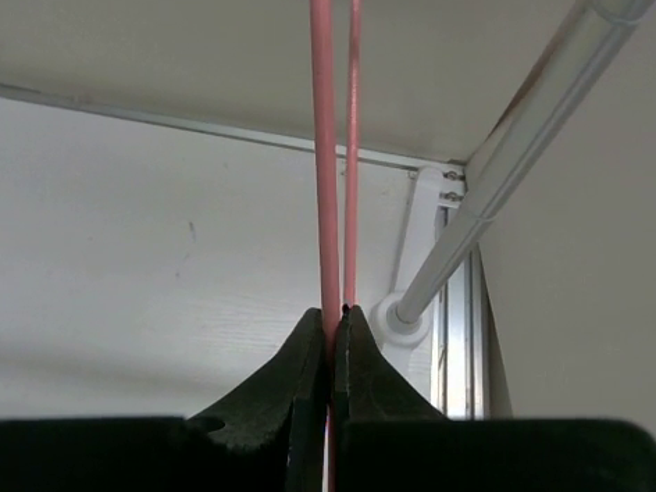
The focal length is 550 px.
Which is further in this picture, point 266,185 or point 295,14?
point 266,185

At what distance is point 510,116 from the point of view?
0.58 meters

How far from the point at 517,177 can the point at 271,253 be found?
333 millimetres

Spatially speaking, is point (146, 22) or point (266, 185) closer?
point (146, 22)

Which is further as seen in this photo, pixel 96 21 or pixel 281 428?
pixel 96 21

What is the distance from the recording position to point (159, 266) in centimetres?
55.6

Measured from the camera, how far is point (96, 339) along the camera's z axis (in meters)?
0.52

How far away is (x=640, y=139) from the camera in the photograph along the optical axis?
39.5cm

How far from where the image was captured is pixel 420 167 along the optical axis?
2.150 feet

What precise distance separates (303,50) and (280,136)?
0.423ft

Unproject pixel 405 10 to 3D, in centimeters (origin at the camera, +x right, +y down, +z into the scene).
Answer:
(6.8, -20.8, 48.0)

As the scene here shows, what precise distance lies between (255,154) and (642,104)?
393 mm

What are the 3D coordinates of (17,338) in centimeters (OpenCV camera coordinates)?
(-28.0, 8.4, 50.7)

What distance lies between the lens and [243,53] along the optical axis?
1.793 feet

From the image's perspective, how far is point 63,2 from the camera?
1.695ft

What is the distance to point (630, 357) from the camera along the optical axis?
1.229ft

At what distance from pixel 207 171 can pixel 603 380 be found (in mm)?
437
